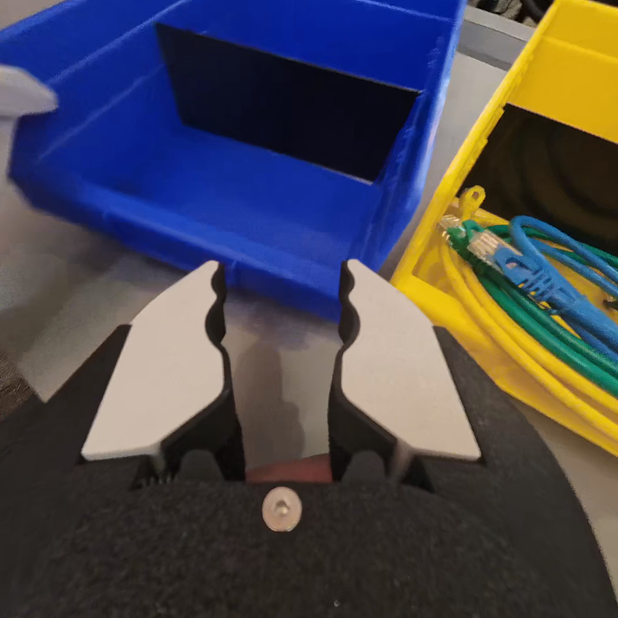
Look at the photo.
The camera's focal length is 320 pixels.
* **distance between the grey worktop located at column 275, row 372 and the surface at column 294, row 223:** 113 millimetres
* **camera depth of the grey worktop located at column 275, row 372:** 185 millimetres
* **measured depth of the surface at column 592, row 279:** 220 millimetres
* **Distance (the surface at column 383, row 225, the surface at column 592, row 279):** 158 millimetres
